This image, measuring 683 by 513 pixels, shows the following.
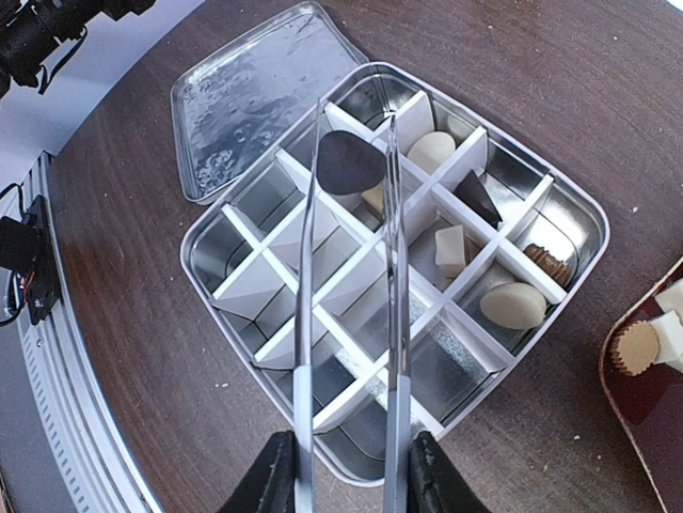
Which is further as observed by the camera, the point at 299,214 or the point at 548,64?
the point at 548,64

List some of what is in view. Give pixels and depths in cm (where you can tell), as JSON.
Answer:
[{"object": "dark chocolate", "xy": [351, 162]}, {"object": "box", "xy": [576, 229], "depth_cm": 17.6}]

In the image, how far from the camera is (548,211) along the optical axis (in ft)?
0.637

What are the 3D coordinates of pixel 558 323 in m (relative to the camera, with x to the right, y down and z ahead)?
(0.126, 0.042, 0.187)

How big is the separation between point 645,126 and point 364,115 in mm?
221

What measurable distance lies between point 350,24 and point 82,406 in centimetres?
46.4

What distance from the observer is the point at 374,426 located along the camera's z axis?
19.7 cm

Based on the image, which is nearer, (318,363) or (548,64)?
(318,363)

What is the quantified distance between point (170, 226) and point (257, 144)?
10.6 centimetres

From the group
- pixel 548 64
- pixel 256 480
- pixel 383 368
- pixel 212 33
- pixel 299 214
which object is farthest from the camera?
pixel 212 33

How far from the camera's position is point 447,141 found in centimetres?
21.7

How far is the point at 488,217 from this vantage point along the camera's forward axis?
192 millimetres

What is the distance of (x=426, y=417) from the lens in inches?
5.89

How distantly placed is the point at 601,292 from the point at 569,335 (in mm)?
35

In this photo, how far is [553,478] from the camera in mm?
160

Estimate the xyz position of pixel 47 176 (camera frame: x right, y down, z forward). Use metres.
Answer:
(-0.466, -0.119, 0.420)

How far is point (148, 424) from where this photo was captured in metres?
0.244

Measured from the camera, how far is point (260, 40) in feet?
1.106
